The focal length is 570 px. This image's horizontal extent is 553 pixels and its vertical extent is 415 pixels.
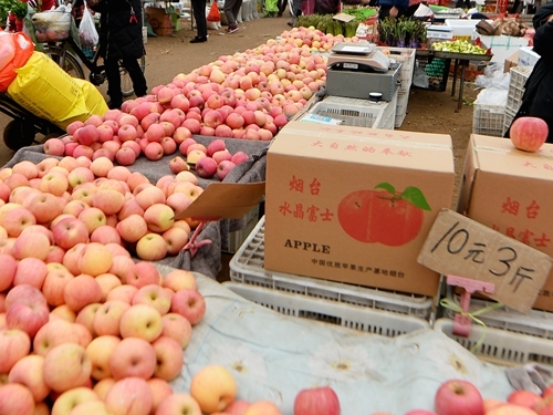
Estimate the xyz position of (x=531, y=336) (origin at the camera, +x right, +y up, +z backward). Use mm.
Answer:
(925, -472, -2131)

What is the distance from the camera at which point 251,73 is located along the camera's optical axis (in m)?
5.63

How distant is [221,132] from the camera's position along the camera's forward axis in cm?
432

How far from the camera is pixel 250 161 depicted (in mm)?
3772

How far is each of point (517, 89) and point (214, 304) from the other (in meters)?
5.67

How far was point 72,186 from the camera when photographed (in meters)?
3.20

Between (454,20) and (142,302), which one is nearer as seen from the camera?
(142,302)

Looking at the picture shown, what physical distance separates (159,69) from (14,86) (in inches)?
260

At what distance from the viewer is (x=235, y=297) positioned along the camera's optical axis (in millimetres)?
2380

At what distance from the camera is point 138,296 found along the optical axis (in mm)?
2166

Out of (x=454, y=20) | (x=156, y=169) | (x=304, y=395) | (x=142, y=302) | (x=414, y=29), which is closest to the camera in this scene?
(x=304, y=395)

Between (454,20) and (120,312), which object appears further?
(454,20)

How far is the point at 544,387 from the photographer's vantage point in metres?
1.90

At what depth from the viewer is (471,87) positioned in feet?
34.8

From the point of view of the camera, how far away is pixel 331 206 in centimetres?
227

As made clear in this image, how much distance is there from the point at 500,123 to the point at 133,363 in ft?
20.8

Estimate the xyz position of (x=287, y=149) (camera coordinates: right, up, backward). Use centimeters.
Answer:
(4, 23, -229)

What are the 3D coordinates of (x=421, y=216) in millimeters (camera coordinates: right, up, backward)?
(542, -32, -2177)

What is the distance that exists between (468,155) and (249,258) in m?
1.05

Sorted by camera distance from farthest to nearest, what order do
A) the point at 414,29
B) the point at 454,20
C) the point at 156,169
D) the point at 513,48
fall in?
the point at 454,20 > the point at 513,48 > the point at 414,29 > the point at 156,169

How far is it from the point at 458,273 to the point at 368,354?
0.44 m

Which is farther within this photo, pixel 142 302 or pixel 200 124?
pixel 200 124

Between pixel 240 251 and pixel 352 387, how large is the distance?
2.88 feet
